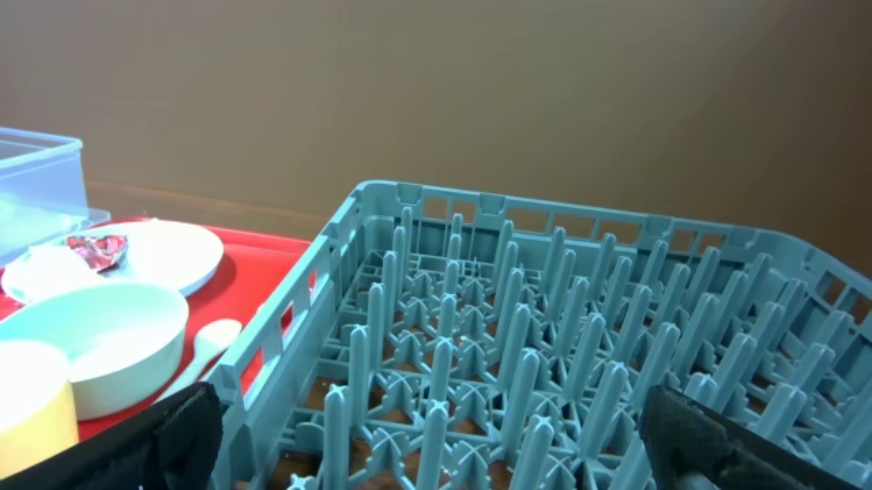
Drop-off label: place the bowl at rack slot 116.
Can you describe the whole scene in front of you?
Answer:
A large blue-grey dish rack with rows of upright pegs fills the middle and right of the view. To its left, a red tray holds a pale bowl, a white plate with a crinkled wrapper, a light-coloured spoon and a yellow and white item, with a clear plastic container behind. A plain brown surface forms the background, and two dark gripper fingers show at the bottom.
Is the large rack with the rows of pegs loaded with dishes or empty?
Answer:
The rack is empty, with no dishes between its pegs.
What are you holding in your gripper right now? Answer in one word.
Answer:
Nothing
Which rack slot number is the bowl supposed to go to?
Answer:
The bowl is supposed to go to rack slot 116.
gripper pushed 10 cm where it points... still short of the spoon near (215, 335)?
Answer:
Yes
